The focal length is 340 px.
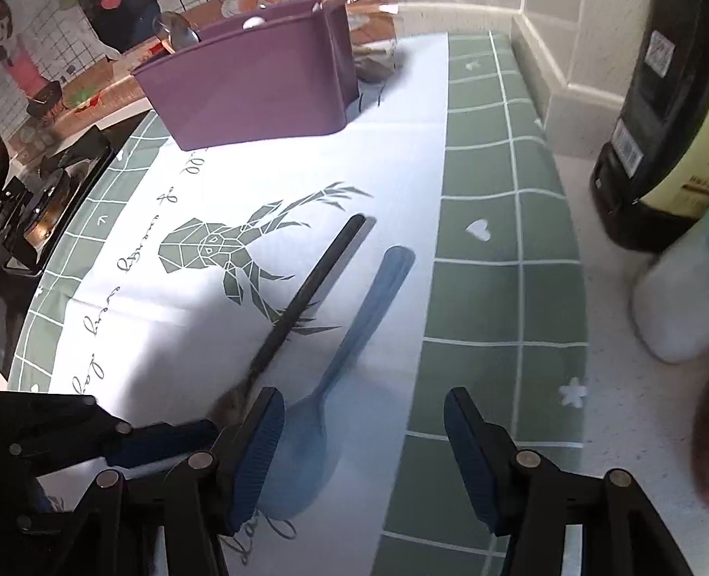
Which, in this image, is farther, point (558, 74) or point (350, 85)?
point (350, 85)

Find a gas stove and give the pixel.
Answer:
(11, 209)

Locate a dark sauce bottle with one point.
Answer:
[695,99]

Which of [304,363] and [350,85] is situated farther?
[350,85]

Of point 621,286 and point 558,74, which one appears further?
point 558,74

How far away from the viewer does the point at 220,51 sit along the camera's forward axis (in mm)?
189

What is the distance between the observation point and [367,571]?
11.1cm

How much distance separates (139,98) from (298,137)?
44.4cm

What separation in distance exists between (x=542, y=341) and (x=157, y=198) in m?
0.323

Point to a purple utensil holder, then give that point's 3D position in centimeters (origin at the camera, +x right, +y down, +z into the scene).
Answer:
(257, 83), at (-7.4, -15.6, 21.5)

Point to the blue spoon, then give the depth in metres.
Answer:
(333, 373), 0.164 metres

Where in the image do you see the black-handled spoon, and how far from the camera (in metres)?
(312, 291), 0.189 metres

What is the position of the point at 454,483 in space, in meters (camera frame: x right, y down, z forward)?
(0.043, 0.083, 0.122)

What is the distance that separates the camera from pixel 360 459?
0.463ft

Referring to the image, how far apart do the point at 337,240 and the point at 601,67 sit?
8.80 inches

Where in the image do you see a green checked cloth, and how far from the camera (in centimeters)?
[503, 209], 18.3 centimeters

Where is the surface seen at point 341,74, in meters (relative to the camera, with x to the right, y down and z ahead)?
(-0.012, -0.174, 0.234)

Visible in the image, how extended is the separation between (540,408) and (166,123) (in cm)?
36.8

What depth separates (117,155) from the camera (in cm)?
32.0

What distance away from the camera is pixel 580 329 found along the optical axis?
13.4 cm

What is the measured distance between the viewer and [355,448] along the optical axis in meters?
0.144

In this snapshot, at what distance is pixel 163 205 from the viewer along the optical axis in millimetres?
264

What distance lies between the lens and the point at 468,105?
234 millimetres
